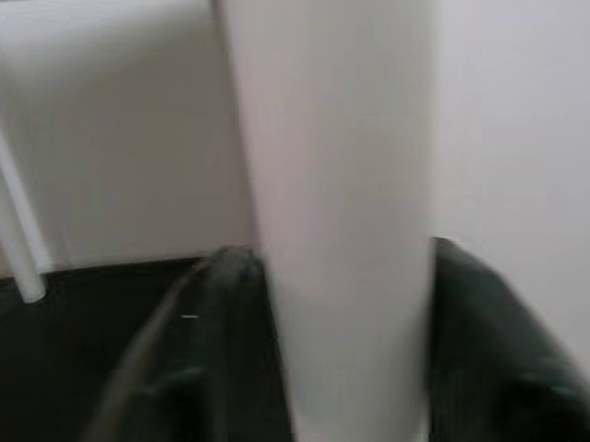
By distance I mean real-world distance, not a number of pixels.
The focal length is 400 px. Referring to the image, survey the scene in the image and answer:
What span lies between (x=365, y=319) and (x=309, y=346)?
0.039 feet

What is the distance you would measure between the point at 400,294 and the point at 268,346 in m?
0.025

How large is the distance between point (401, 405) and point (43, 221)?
61.5 cm

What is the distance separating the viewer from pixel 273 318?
74 mm

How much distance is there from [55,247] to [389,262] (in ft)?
2.041

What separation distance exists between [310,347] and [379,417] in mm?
19

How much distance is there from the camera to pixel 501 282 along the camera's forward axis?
0.067 metres

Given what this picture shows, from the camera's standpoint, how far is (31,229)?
0.565 meters

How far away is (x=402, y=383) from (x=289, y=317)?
0.078ft

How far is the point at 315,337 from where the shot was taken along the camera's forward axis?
0.073 meters

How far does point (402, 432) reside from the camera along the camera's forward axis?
7.6 centimetres

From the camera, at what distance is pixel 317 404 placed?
77 mm

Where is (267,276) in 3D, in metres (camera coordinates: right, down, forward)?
(-0.005, 0.010, 0.073)

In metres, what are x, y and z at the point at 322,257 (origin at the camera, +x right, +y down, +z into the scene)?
(0.005, 0.006, 0.067)

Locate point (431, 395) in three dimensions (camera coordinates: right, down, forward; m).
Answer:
(0.024, 0.030, 0.069)

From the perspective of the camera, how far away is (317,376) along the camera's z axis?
2.98 inches

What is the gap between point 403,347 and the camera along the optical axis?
7.1cm

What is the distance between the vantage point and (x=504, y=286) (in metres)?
0.066
